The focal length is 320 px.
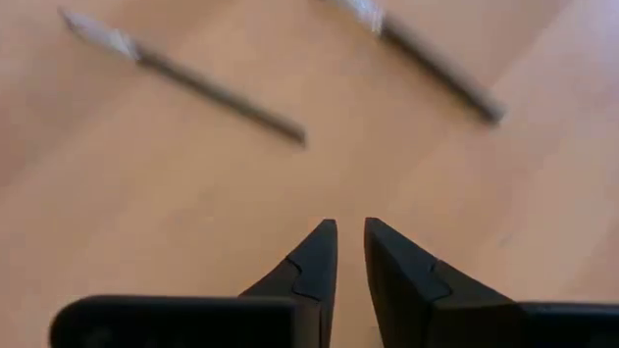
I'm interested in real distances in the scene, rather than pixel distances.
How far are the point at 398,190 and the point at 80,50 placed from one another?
0.18 m

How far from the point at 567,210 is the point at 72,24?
11.26 inches

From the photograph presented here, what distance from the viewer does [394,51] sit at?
181mm

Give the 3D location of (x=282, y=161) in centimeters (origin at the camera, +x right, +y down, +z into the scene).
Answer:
(-1.4, -0.7, 16.4)

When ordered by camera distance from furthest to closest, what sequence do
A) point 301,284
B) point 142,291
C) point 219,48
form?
1. point 219,48
2. point 142,291
3. point 301,284

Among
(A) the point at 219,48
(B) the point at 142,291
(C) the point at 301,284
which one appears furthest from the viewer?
(A) the point at 219,48

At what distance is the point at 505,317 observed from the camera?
0.04 metres

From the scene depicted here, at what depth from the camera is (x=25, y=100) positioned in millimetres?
163

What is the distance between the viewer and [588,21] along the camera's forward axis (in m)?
0.19

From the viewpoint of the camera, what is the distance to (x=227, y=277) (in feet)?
0.49

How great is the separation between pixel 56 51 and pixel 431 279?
21.0cm

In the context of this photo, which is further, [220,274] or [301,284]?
[220,274]

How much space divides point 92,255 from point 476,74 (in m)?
0.22

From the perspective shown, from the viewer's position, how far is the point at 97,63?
0.17m

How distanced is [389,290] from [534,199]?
0.14 m

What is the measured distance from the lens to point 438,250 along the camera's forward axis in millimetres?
160

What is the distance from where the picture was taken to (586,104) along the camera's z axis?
7.15 inches

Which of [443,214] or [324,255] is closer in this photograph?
[324,255]

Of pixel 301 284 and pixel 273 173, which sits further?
pixel 273 173

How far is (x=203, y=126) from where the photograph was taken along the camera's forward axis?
0.543ft

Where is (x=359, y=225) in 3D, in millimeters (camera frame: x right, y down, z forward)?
(25, 26, 160)

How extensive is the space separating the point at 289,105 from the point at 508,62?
0.430ft

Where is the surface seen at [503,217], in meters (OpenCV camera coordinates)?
(0.102, 0.023, 0.165)
